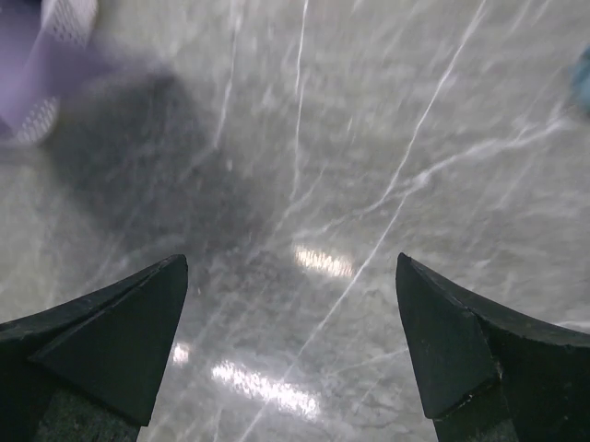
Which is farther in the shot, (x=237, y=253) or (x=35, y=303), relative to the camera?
(x=35, y=303)

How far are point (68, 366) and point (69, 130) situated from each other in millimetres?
609

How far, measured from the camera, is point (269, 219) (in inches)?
16.61

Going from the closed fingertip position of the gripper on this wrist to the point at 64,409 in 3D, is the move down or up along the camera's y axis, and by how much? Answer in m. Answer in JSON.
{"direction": "down", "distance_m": 0.021}

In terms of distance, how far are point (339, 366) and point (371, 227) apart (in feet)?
0.47

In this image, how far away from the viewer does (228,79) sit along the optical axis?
0.49 meters

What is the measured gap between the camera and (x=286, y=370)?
37.2 cm

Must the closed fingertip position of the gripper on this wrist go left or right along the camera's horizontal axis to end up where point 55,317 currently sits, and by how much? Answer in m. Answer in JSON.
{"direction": "left", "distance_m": 0.053}

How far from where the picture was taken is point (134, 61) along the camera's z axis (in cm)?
56.2

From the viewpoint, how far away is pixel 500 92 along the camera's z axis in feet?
1.25

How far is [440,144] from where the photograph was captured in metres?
0.39

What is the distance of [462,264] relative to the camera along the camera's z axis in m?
0.35

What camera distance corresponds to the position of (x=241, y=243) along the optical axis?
0.42m

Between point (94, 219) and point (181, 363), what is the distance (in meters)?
0.24

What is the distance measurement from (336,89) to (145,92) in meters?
0.29

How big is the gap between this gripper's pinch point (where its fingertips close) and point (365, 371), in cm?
24.8

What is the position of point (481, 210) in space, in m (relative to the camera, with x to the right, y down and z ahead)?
(0.177, -0.009, 0.357)

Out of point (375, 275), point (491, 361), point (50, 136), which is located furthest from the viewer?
point (50, 136)

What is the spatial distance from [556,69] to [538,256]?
0.649 feet

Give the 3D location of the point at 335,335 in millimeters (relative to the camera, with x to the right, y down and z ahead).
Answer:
(33, 118, 367)

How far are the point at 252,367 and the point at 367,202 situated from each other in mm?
216

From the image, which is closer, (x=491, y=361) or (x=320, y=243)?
(x=491, y=361)

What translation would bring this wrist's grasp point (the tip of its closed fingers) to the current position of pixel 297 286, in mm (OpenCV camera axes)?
(0, 55, 243)

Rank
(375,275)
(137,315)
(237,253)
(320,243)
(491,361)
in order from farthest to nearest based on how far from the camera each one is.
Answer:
(237,253), (320,243), (375,275), (137,315), (491,361)

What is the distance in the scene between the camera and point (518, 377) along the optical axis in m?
0.06

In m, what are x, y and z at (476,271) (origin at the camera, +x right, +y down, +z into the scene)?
(0.166, 0.050, 0.344)
